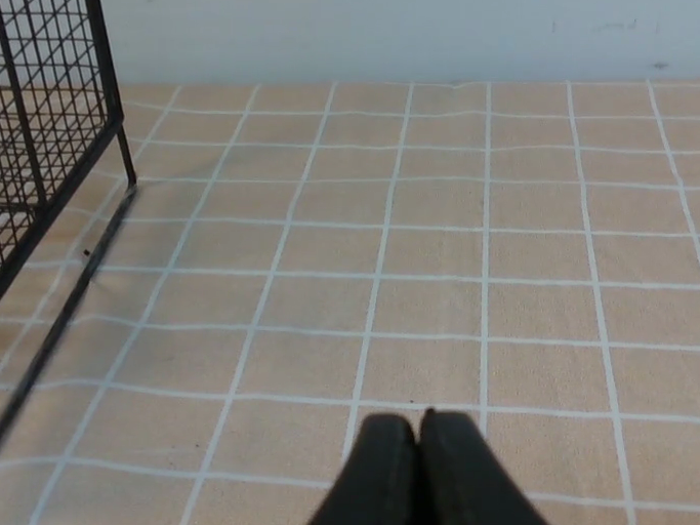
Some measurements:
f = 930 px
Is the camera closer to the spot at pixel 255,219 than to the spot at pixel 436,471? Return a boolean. false
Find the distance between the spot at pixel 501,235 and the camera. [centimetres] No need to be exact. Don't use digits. fifty centimetres
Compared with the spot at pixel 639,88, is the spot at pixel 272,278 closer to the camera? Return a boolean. true
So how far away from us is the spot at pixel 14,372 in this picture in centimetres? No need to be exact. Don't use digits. forty-four centimetres
